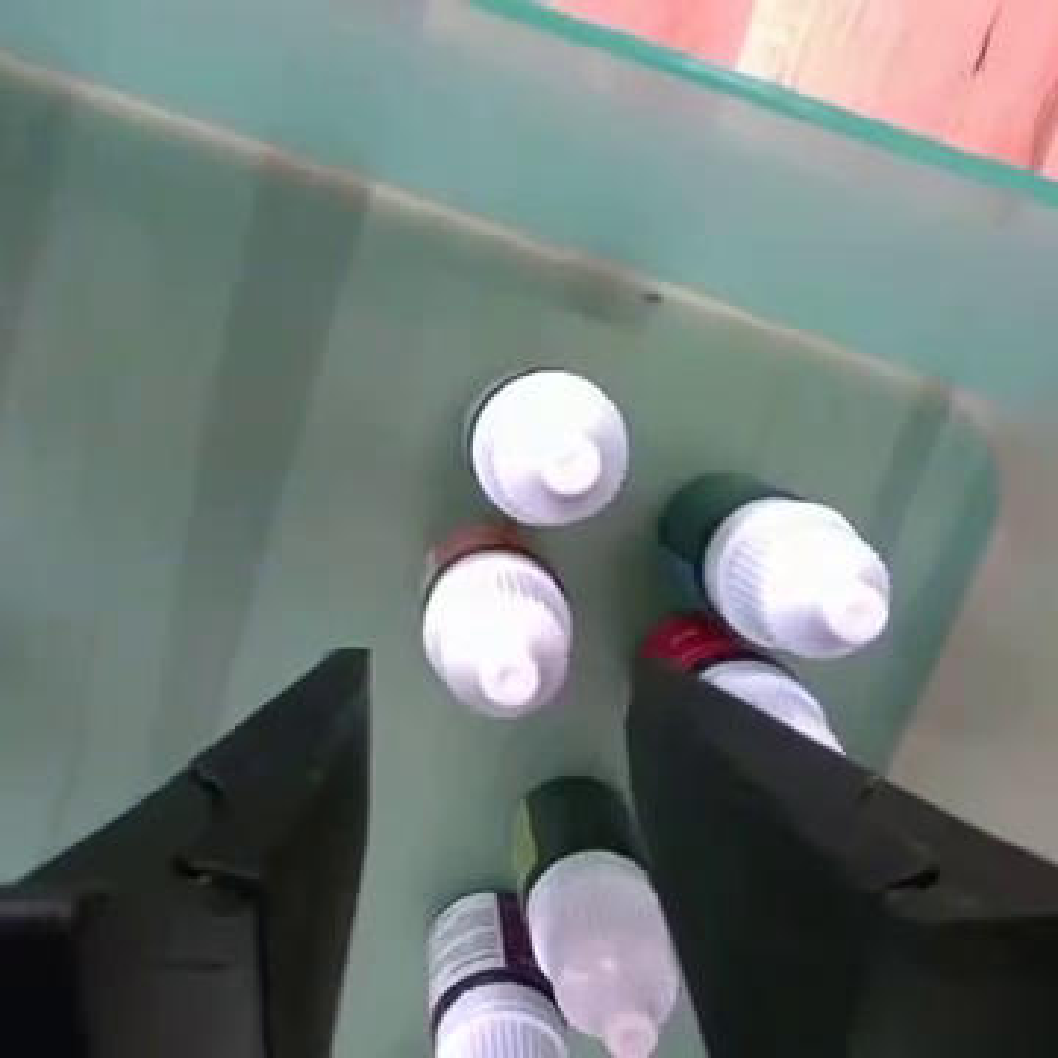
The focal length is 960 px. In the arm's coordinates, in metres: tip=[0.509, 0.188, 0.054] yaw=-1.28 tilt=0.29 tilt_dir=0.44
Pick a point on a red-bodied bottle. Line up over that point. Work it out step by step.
Red-bodied bottle: pixel (495, 624)
Where the gripper would land: (519, 704)
Gap right in the picture ≈ -0.003 m
Gap up in the picture ≈ 0.010 m
Picture right, in the arm's axes = (cos(yaw), sin(yaw)) = (cos(-1.28), sin(-1.28)) = (0.287, -0.958)
Picture up, in the arm's axes = (-sin(yaw), cos(yaw)) = (0.958, 0.287)
Move = gap right × picture right + gap up × picture up = -0.003 × (0.287, -0.958) + 0.010 × (0.958, 0.287) = (0.009, 0.006) m
Target = tip + move = (0.509, 0.188) + (0.009, 0.006) = (0.518, 0.194) m
Distance to move = √(0.009² + 0.006²) = 0.011 m
Lined up before the move (within 0.02 m)? 0.011 < 0.02, so yes
